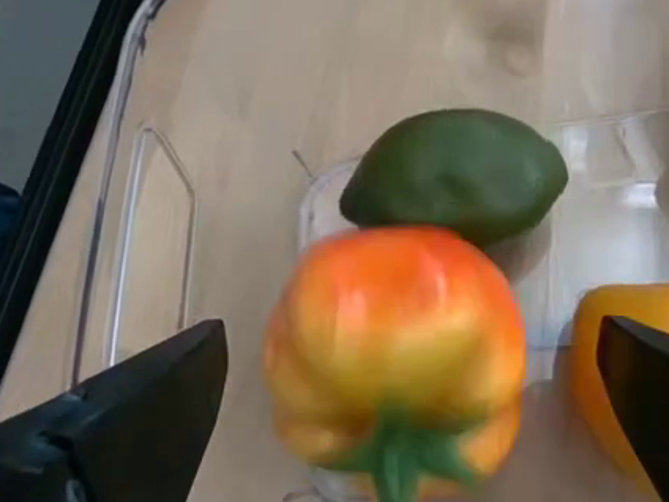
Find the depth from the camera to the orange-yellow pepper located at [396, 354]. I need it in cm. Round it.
12 centimeters
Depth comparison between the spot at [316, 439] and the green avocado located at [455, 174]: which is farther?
The green avocado located at [455, 174]
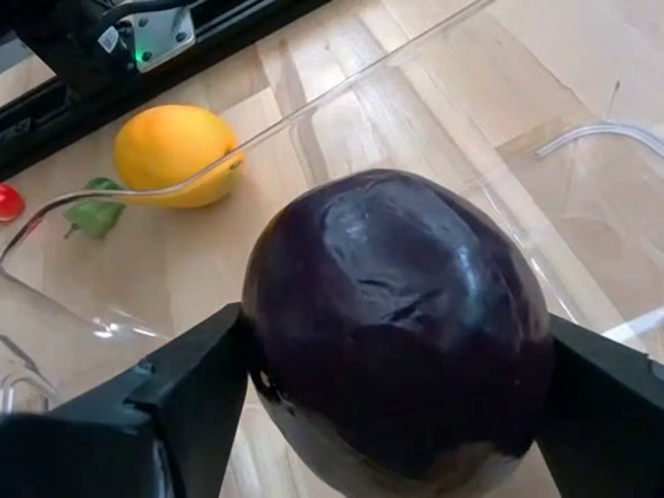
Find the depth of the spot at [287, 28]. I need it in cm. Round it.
34 centimeters
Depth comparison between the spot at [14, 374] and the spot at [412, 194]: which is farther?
The spot at [14, 374]
